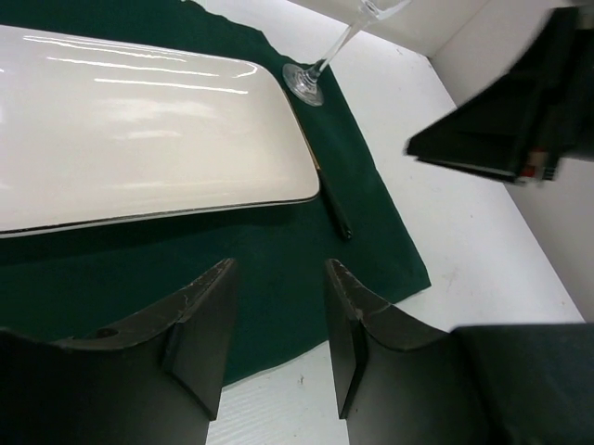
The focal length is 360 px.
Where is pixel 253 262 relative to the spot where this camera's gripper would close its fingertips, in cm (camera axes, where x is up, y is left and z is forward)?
(-1.1, 3.0, 13.4)

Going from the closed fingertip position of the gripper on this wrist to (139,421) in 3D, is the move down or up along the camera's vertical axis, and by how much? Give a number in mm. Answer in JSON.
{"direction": "down", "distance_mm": 18}

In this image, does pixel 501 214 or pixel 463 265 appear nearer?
pixel 463 265

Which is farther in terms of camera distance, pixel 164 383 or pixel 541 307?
pixel 541 307

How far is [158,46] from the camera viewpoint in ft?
1.052

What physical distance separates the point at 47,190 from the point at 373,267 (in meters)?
0.270

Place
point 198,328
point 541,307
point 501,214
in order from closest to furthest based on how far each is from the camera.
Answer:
point 198,328
point 541,307
point 501,214

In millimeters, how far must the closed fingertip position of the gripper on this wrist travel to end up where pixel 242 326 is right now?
124

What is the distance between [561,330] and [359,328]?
4.8 centimetres

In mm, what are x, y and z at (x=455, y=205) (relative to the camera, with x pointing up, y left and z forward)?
(32, -226, 525)

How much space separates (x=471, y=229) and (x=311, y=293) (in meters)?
0.327

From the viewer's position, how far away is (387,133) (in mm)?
516

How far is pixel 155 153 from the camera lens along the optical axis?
0.270 m

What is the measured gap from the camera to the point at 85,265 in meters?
0.222

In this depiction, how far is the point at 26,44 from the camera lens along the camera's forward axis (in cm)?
24.0

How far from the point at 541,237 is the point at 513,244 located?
141 mm

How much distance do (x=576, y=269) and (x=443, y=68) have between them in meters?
0.493

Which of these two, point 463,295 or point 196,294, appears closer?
point 196,294

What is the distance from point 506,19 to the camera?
69.3cm

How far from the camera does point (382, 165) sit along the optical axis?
0.469 metres

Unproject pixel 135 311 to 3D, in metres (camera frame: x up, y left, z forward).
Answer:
(-0.052, 0.102, 0.224)

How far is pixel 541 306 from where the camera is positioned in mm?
526

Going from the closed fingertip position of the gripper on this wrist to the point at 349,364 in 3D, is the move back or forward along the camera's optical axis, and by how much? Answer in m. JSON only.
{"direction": "back", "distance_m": 0.065}

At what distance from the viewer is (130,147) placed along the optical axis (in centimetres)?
26.2

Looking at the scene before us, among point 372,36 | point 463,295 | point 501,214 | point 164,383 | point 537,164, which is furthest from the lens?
point 372,36

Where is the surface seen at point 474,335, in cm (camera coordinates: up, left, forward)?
(-1.0, -1.7, 3.4)

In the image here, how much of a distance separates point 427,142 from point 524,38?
0.600m
